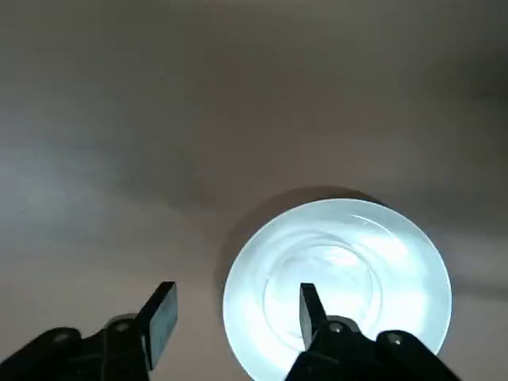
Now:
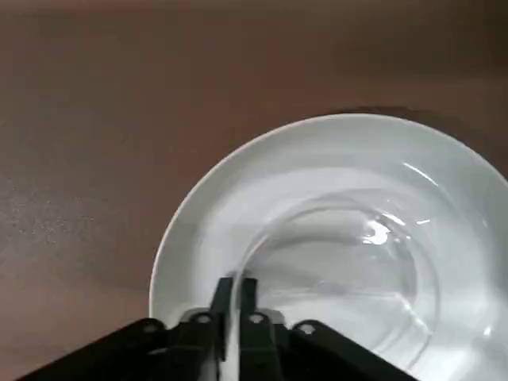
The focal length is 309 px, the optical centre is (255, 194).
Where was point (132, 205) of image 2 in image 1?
[220, 225]
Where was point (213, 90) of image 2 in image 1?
[281, 168]
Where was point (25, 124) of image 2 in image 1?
[166, 167]
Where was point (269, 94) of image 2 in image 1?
[313, 176]
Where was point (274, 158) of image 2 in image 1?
[310, 214]
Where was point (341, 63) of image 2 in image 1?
[357, 166]
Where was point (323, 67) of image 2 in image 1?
[346, 166]
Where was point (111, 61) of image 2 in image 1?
[225, 141]
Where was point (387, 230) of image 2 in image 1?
[367, 265]
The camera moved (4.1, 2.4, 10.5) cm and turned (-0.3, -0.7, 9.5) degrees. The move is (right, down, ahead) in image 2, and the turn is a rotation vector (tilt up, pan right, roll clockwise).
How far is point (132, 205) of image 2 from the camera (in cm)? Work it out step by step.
In image 1: (220, 225)
Lens distortion: small
Corrected for the turn = (220, 225) rotated by (0.3, 0.7, -9.5) degrees = (229, 228)
Disparity in x = 229 - 132 = 97 px
Pixels from centre = 229 - 255 = -26 px
Depth = (focal length · move right - pixels from centre · move ahead) / disparity = (309 · 4.1 - (-26) · 10.5) / 97 = (1266.9 - (-273)) / 97 = 1539.9 / 97 = 15.9 cm
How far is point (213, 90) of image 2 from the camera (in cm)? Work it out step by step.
In image 1: (281, 168)
Lens distortion: small
Corrected for the turn = (281, 168) rotated by (0.3, 0.7, -9.5) degrees = (280, 162)
Disparity in y = 162 - 90 = 72 px
Pixels from centre = 162 - 194 = -32 px
Depth = (focal length · move down - pixels from centre · move ahead) / disparity = (309 · 2.4 - (-32) · 10.5) / 72 = (741.6 - (-336)) / 72 = 1077.6 / 72 = 15.0 cm
